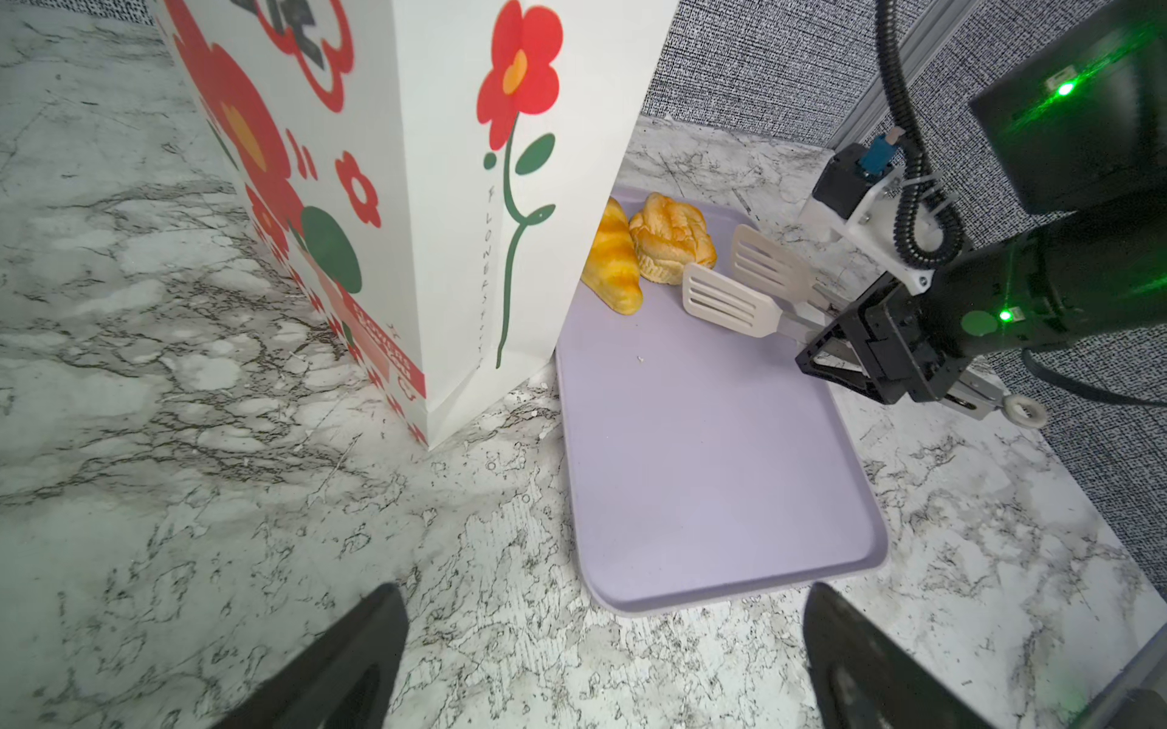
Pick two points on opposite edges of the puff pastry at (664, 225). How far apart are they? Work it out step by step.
True size ≈ 7.6 cm
Opposite edges: (652, 193), (682, 272)
Apparent size = √((682 - 652)² + (272 - 193)²) = 85 px
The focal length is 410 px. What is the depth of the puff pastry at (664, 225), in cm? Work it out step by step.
Distance = focal length · true size / apparent size = 410 · 7.6 / 85 = 36.7 cm
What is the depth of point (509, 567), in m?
0.25
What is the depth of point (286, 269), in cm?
28.9
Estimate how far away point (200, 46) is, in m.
0.15
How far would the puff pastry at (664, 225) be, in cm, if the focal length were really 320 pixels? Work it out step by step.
Distance = focal length · true size / apparent size = 320 · 7.6 / 85 = 28.6 cm
